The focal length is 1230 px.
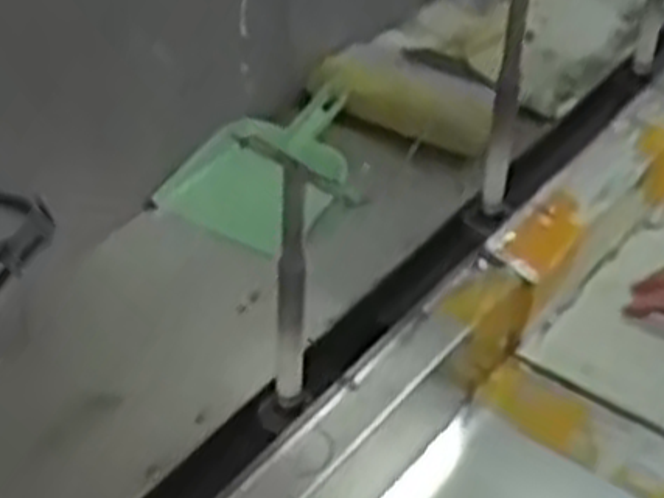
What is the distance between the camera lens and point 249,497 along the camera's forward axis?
79.3 cm

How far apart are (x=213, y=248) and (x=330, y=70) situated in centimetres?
22.8

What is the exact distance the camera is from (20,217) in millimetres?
523

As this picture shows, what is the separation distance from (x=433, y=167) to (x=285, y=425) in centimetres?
26.1

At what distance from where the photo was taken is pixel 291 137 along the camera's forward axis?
0.985 metres

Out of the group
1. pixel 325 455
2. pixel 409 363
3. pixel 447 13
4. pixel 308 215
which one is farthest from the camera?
pixel 447 13

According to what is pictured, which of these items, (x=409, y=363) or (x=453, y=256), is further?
(x=453, y=256)

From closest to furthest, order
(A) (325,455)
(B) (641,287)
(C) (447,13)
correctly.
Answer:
1. (A) (325,455)
2. (B) (641,287)
3. (C) (447,13)

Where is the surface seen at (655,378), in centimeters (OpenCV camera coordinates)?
(23.9, 9.6, 92.1)

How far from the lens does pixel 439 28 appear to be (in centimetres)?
116.7

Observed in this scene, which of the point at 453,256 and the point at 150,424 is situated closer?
the point at 150,424

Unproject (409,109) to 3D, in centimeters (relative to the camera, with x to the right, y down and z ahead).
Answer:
(6.7, -12.1, 107.8)

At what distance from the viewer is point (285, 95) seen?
1.077 meters

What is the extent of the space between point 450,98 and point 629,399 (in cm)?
29.9

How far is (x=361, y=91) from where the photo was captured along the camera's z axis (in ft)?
3.597

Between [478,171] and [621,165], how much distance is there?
129 mm

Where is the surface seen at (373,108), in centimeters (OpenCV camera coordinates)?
(3.7, -12.4, 109.5)

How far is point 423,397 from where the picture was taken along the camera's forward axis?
882 mm

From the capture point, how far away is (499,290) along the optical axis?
896mm

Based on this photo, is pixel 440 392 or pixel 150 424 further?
pixel 440 392

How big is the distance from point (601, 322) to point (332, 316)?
0.234m

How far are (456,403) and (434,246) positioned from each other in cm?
15.6

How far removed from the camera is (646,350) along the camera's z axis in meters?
0.946
